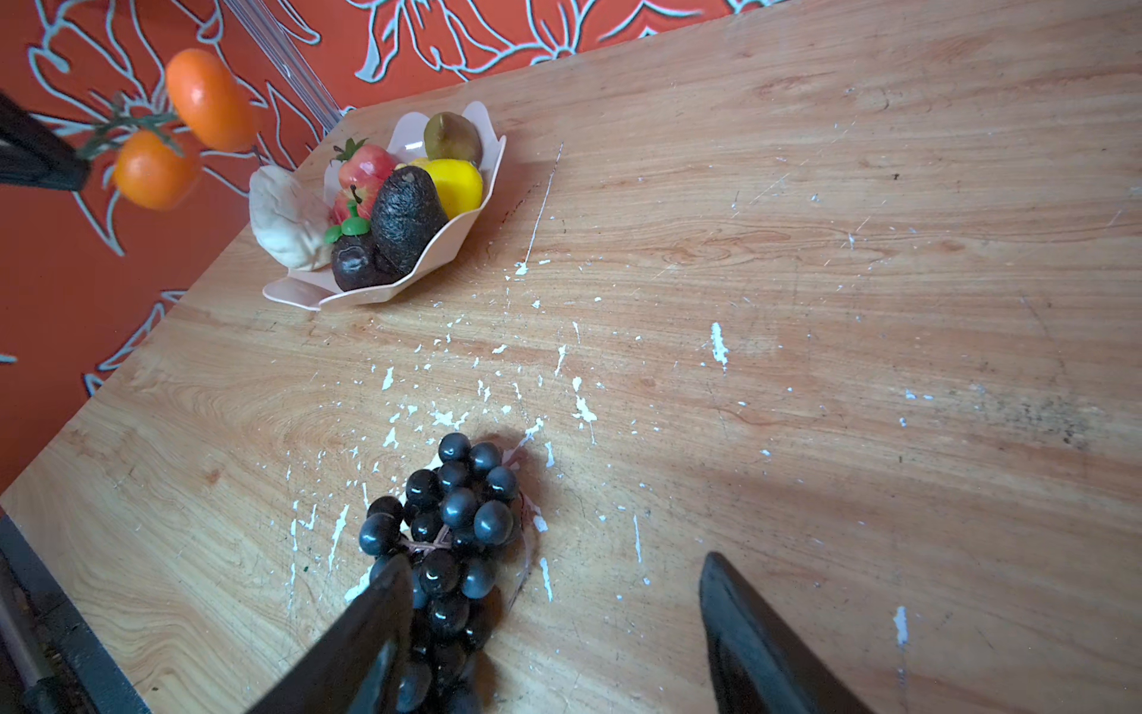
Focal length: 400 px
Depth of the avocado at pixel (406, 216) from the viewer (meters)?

I'd estimate 0.291 meters.

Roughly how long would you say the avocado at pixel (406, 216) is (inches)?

Maybe 2.6 inches.

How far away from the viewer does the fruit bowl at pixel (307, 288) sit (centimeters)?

Maybe 37.1 centimeters.

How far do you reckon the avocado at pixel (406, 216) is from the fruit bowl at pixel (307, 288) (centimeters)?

My estimate is 15.1 centimeters.

